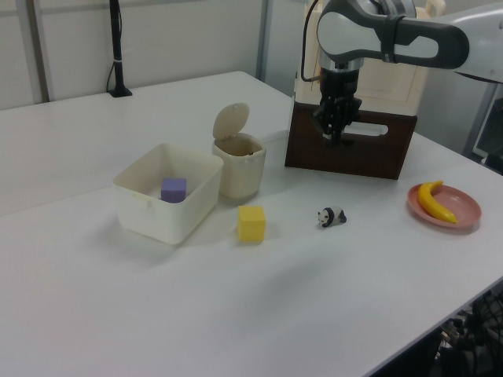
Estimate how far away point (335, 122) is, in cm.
98.6
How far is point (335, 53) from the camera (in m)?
0.775
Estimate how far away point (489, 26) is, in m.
0.624
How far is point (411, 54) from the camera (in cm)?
68.5
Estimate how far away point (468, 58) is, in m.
0.645
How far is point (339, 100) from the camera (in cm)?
97.3
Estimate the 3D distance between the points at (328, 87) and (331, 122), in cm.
8.0
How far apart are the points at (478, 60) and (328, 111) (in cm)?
35.8
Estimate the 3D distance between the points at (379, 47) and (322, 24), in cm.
10.6
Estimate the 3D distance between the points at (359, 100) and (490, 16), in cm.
39.3
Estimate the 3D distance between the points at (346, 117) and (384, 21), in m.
0.318
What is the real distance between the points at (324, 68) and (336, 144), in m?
0.175
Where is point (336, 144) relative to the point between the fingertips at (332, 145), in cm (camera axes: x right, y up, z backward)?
1.0, 0.2, 0.0
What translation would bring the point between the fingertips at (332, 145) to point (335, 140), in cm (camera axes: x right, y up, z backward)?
0.8, 1.0, 0.2
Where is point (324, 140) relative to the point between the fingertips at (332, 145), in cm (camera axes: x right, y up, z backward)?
-1.8, 1.0, 1.8
